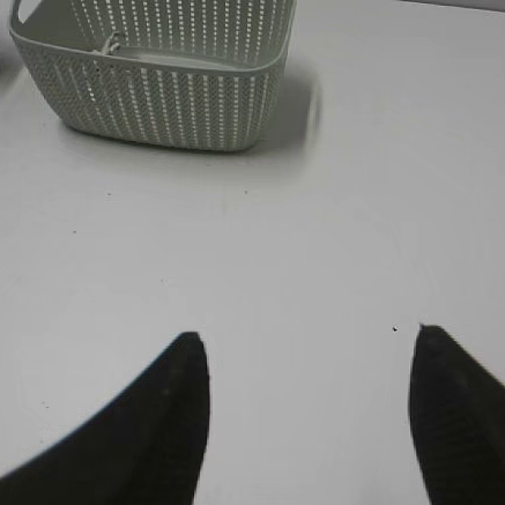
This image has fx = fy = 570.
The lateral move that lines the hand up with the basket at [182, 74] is nine centimetres left.
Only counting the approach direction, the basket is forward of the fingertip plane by thirty-two centimetres.
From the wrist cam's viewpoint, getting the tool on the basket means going up.
